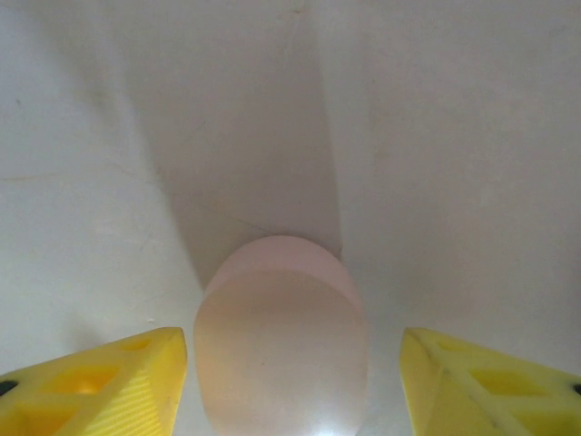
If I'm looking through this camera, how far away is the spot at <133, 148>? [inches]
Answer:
4 inches
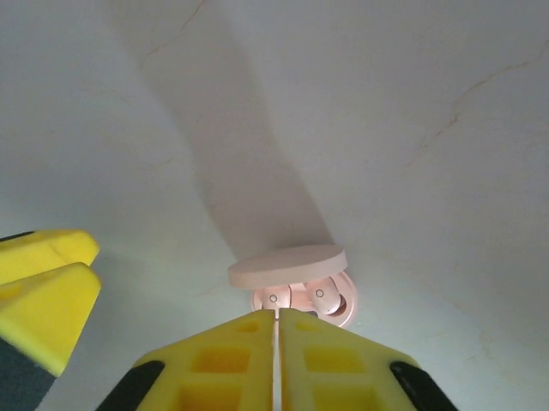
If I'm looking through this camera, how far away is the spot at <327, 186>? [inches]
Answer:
8 inches
